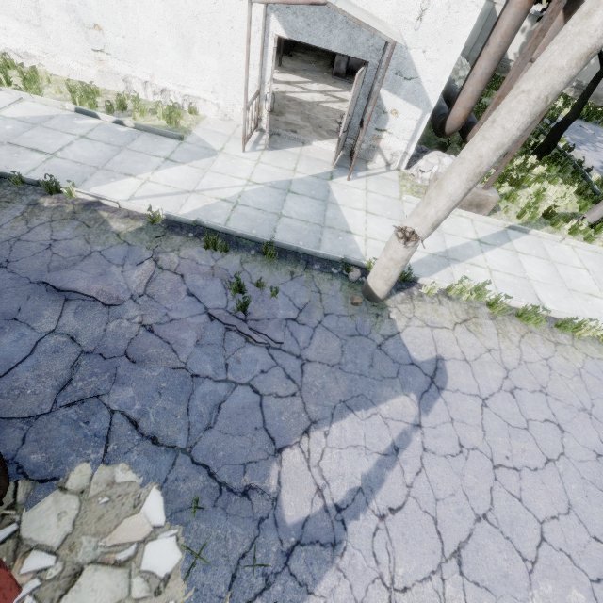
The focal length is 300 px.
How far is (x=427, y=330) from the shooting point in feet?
18.1

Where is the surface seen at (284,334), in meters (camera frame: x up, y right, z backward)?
(-0.52, -0.28, -4.86)

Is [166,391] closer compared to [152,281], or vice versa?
[166,391]

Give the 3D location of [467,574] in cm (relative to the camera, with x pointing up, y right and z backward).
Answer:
(-307, 187, -339)

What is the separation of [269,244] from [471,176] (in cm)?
362

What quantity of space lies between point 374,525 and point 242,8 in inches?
408

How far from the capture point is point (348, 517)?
3502 millimetres

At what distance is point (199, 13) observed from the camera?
7262mm

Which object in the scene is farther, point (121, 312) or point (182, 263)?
point (182, 263)

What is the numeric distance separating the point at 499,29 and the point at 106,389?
1082 centimetres

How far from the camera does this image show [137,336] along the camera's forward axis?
14.3 feet

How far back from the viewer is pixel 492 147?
3.41m

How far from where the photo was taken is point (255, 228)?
6312mm

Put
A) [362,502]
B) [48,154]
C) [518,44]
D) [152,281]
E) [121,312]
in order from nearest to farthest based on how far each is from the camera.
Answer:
1. [362,502]
2. [121,312]
3. [152,281]
4. [48,154]
5. [518,44]

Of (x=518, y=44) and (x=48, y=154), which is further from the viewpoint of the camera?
(x=518, y=44)

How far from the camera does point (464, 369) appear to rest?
202 inches

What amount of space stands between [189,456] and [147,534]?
775mm

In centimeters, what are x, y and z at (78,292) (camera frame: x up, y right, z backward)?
(13, -329, -446)

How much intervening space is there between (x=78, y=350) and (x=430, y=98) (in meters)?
9.50

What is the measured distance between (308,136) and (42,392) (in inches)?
355

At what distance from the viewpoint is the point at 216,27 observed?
7418 mm

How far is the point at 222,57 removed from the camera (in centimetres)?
786

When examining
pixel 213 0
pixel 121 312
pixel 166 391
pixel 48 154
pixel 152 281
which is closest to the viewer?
pixel 166 391
